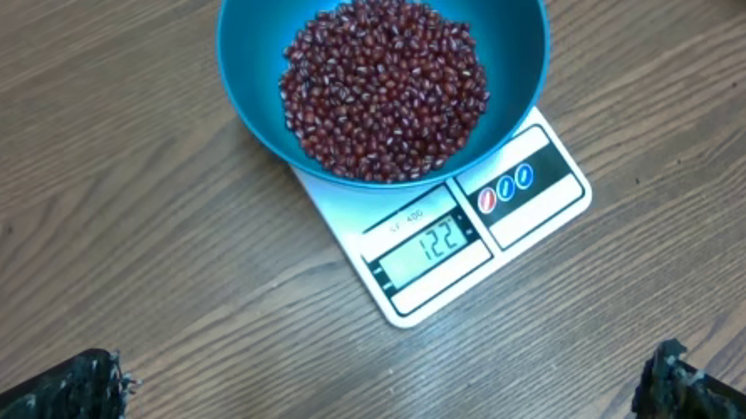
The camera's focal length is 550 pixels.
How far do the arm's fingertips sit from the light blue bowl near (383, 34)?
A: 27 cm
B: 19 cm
A
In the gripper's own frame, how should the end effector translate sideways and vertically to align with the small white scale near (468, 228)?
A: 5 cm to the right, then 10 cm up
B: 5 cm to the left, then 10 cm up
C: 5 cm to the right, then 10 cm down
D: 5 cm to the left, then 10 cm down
C
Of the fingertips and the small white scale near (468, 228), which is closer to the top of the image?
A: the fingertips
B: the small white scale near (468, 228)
B
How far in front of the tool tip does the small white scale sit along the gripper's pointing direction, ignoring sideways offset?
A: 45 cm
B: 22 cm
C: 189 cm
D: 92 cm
B
